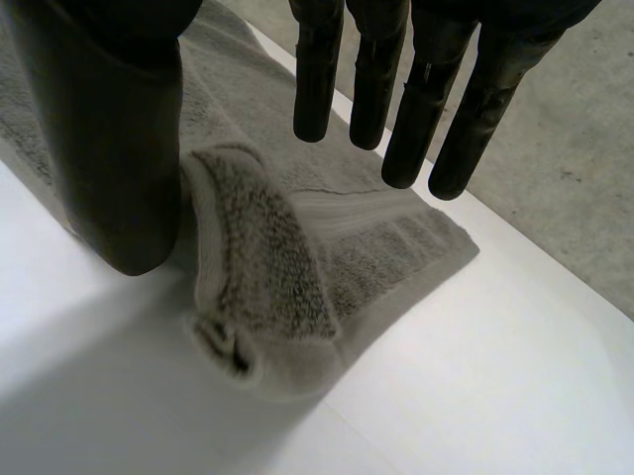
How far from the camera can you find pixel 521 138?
1.909 ft

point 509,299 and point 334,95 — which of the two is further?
point 334,95

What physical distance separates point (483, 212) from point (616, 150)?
0.19 meters

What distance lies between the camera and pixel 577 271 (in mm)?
602

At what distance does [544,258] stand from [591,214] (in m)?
0.09

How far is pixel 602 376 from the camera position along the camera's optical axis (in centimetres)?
41.3

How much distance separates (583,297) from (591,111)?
0.26 metres

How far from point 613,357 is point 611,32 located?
41.2 cm

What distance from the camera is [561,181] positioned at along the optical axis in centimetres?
57.6

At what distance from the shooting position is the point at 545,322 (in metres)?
0.44

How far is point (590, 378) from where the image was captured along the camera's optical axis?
39.8cm

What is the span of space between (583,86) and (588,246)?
23.4cm

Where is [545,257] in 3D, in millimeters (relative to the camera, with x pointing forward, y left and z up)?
(591, -354, -36)

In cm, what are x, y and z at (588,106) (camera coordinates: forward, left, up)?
(53.5, -38.1, 17.8)

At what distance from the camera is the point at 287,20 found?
2.245ft

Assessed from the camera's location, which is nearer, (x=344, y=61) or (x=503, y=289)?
(x=503, y=289)

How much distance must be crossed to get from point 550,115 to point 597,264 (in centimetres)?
23.8

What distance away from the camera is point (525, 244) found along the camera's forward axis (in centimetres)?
58.3

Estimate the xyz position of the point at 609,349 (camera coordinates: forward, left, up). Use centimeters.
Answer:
(46.7, -35.8, -14.0)

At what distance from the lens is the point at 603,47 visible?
1.673 ft
